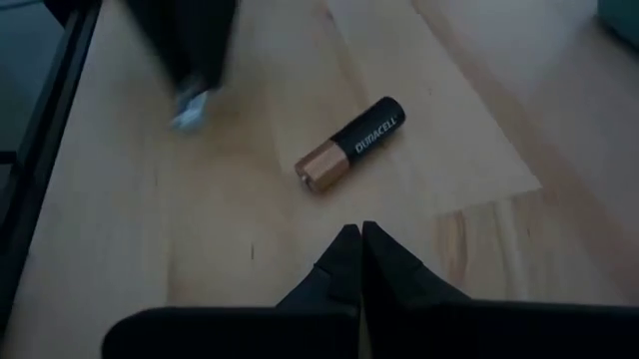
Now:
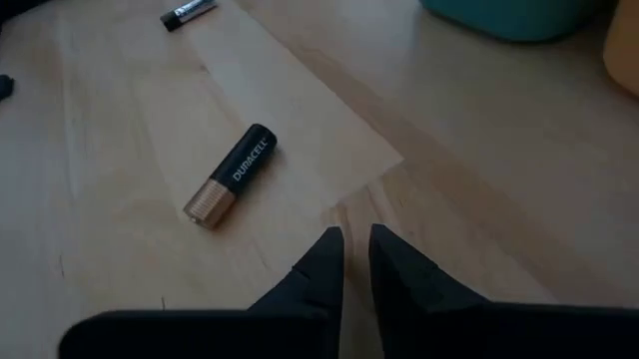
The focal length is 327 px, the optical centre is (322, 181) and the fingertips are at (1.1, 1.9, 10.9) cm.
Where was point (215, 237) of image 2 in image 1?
[320, 202]
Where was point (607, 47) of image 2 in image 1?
out of view
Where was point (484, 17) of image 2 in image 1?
out of view
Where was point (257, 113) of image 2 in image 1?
[386, 87]
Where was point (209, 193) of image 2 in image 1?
[326, 156]
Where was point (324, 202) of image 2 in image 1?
[440, 205]
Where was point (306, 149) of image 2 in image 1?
[430, 141]
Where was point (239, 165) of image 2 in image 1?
[364, 136]
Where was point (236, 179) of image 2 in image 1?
[357, 151]
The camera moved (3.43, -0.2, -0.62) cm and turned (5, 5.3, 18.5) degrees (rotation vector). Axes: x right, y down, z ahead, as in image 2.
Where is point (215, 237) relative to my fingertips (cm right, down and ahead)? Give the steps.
Match in image 1: (320, 202)
Lens distortion: small
With the camera's turn undone = (320, 202) rotated by (-5, -5.3, -18.5) degrees = (301, 235)
Shift in x = 301 - 215 = 86 px
Pixels from centre = 301 - 322 = -21 px
Depth = (focal length · move right - pixels from centre · move ahead) / shift = (327 · 3.43 - (-21) · (-0.62)) / 86 = (1121.61 - 13.02) / 86 = 1108.59 / 86 = 12.9 cm
Right of the camera = (x - centre x) · depth / focal length = (215 - 322) · 12.9 / 327 = -4.2 cm
Down from the camera = (y - centre y) · depth / focal length = (237 - 181) · 12.9 / 327 = 2.2 cm
From the fingertips = (right, down, depth) - fingertips = (-4.2, 2.2, 12.9) - (1.1, 1.9, 10.9) = (-5.3, 0.3, 2.0) cm
Between the fingers? no
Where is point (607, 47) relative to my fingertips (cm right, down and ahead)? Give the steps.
Match in image 1: out of view, so can't triangulate
Estimated depth ≈ 12.4 cm
Right of the camera ≈ 11.0 cm
Down from the camera ≈ -5.2 cm
From the fingertips = (right, down, depth) - fingertips = (11.0, -5.2, 12.4) - (1.1, 1.9, 10.9) = (9.9, -7.1, 1.5) cm
Between the fingers? no
